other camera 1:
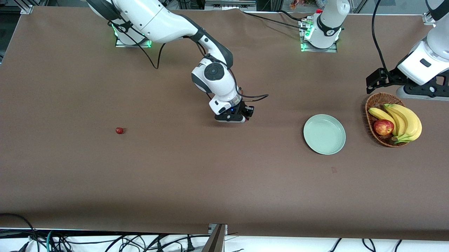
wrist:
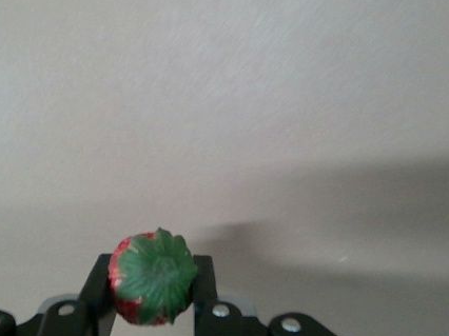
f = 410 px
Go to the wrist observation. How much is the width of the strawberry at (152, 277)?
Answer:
about 2.9 centimetres
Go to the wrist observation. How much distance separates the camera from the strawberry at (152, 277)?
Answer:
about 13.1 centimetres
